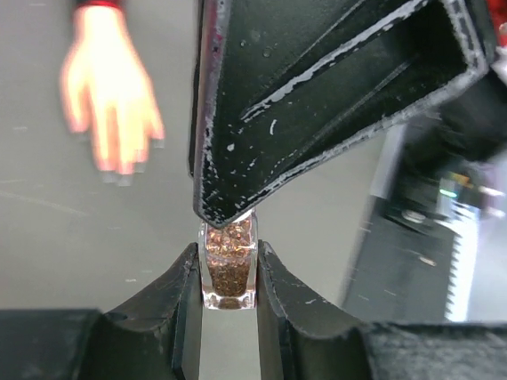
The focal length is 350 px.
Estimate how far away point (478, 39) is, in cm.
7.0
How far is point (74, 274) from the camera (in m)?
0.311
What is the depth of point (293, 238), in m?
0.370
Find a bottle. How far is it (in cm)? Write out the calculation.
Location: (228, 249)
Edges: (199, 259), (256, 259)
Span in the image = 256 - 199 = 57 px
True span ≈ 1.9 cm
Depth = focal length * true span / span in the image = 350 * 1.9 / 57 = 11.7 cm
